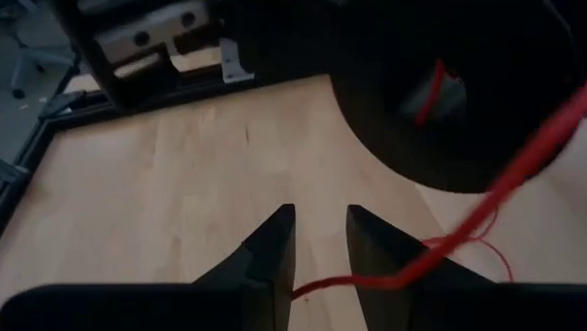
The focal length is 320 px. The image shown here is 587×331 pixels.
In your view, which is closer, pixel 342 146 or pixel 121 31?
pixel 121 31

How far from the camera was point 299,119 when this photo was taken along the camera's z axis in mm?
452

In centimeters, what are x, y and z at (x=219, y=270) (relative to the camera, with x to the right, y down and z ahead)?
(-1.5, 2.1, 6.3)

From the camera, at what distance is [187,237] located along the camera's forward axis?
334 mm

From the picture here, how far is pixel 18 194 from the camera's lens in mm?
399

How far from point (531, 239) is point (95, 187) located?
49.3 cm

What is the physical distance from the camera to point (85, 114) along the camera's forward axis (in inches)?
19.46

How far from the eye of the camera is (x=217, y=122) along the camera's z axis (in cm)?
46.9

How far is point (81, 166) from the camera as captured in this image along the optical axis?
434mm

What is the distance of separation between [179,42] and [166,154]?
0.326m

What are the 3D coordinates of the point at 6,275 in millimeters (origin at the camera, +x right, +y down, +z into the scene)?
(-301, 115, 325)

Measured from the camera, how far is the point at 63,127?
496 millimetres

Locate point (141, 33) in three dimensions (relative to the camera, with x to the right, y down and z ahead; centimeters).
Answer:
(-5.7, -5.0, 11.7)

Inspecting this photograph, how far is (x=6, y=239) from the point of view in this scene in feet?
1.178

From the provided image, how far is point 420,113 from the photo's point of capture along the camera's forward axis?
89mm

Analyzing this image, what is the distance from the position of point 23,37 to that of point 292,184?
3601 millimetres

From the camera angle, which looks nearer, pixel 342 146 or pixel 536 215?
pixel 536 215

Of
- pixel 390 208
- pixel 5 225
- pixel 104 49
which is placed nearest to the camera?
pixel 104 49

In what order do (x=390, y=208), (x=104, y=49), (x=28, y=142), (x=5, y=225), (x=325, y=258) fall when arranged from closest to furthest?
(x=104, y=49) → (x=325, y=258) → (x=390, y=208) → (x=5, y=225) → (x=28, y=142)

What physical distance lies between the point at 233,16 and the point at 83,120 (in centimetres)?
47.8

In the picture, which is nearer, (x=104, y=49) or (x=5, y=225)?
(x=104, y=49)

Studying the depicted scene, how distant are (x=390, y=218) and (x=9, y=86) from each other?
3.068 m

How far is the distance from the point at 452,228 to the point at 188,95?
42.3 centimetres
